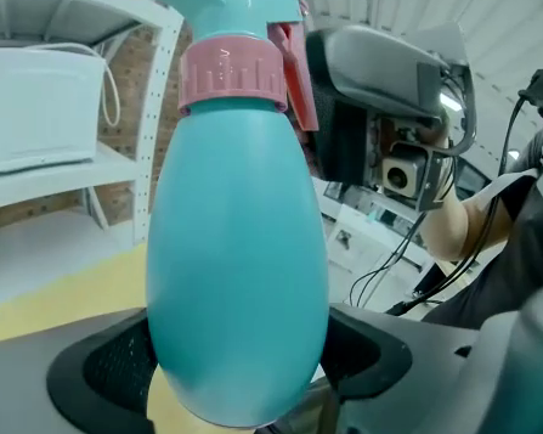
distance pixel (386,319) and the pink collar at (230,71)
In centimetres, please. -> 9.7cm
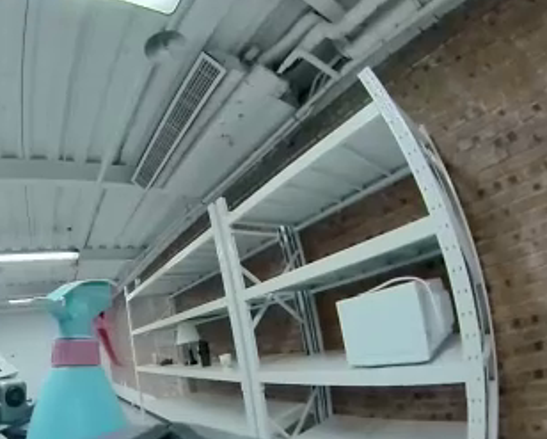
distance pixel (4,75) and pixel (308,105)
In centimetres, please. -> 193.1cm
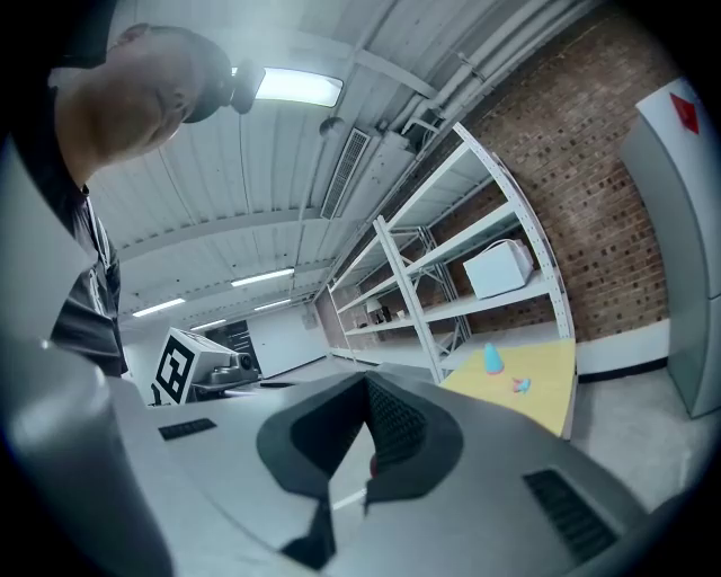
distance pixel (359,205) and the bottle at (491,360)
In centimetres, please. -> 225.9cm
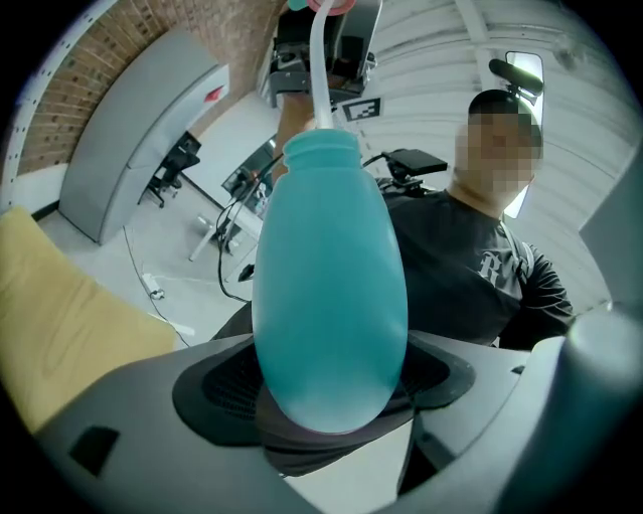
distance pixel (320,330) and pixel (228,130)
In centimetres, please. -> 429.5cm
